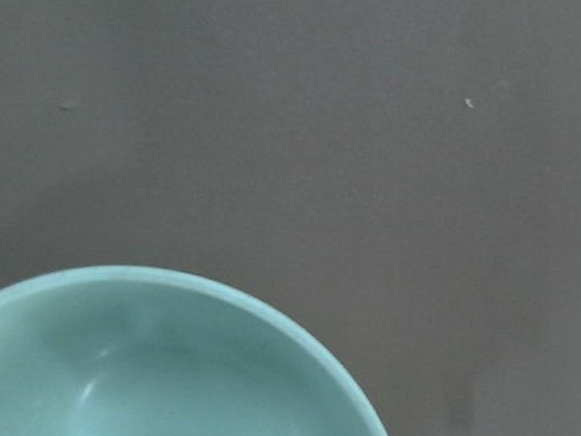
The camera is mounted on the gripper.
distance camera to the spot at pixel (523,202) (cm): 18.7
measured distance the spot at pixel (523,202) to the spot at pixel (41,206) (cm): 15.1
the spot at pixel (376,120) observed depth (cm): 18.9
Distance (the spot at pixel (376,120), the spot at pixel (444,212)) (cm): 3.6
